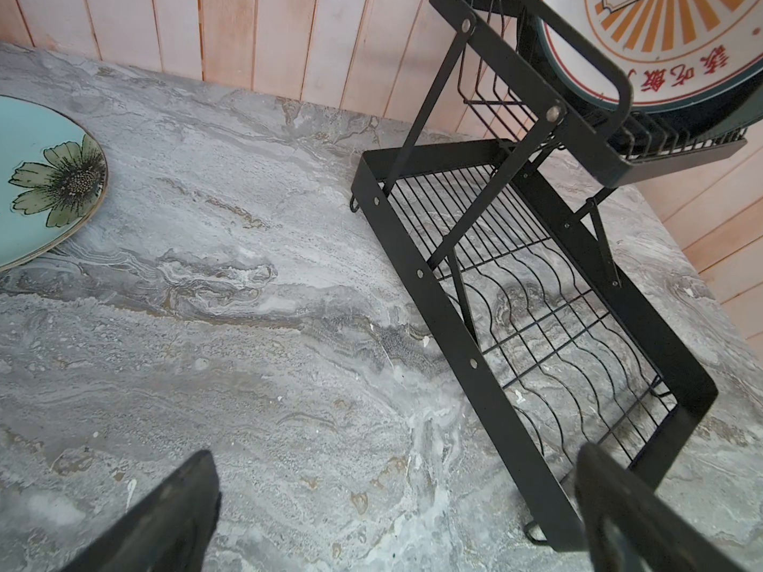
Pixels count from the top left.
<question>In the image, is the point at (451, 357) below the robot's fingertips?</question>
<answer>No</answer>
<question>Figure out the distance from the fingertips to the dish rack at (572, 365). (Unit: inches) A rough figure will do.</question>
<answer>17 in</answer>
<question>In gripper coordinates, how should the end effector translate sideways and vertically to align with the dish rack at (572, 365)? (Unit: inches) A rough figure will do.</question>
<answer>9 in to the right; 9 in down</answer>
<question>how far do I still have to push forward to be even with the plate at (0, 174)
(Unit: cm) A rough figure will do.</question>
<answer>27 cm</answer>
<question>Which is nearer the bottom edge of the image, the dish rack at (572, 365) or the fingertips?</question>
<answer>The fingertips</answer>
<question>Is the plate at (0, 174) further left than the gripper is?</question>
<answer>Yes</answer>
